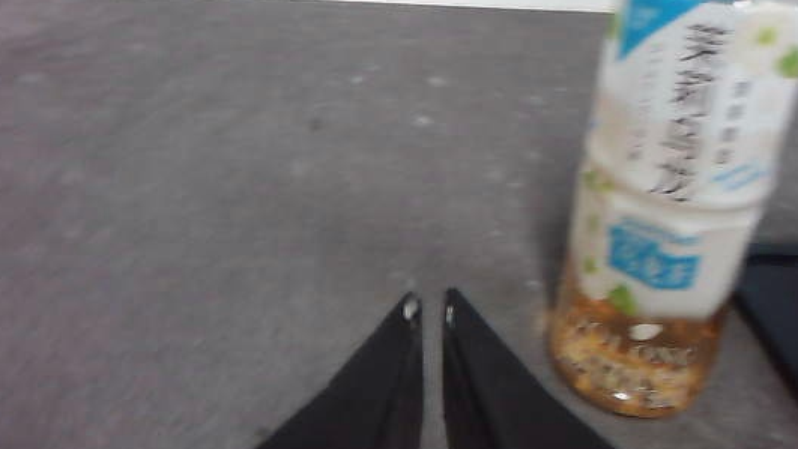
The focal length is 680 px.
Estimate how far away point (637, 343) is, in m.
0.25
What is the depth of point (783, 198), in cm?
44.2
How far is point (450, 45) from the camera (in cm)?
63.5
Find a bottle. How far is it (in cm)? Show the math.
Position in the image: (711, 41)
Opposite edges: (597, 93), (780, 146)
Size in pixels = √((780 − 597)² + (146 − 93)²) = 191 px
Actual size ≈ 5.9 cm
Depth = focal length × actual size ÷ size in pixels = 680 × 5.9 ÷ 191 = 21.0 cm
